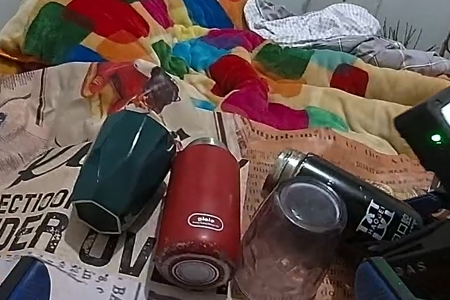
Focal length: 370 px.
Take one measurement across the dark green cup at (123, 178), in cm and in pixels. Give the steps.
Actual size ≈ 10.5 cm
Edge pixels: (103, 233), (147, 113)
Size in pixels = sqrt((147 - 103)^2 + (233 - 113)^2) = 128 px
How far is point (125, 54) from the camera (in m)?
0.62
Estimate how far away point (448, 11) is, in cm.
179.8
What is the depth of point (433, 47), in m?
1.94
